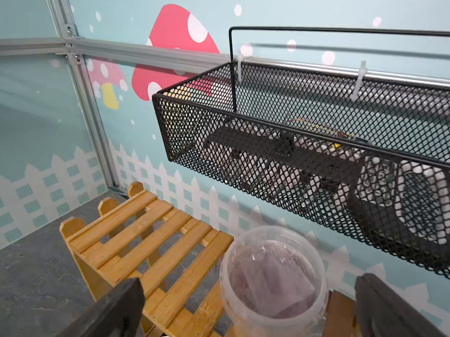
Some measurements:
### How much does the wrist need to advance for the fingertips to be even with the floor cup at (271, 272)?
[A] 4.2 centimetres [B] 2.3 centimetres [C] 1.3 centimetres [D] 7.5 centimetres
[A] 4.2 centimetres

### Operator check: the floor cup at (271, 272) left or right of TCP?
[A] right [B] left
[A] right

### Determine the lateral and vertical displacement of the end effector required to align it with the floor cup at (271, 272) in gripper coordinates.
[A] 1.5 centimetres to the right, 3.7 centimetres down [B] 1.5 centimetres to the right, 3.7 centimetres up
[A] 1.5 centimetres to the right, 3.7 centimetres down

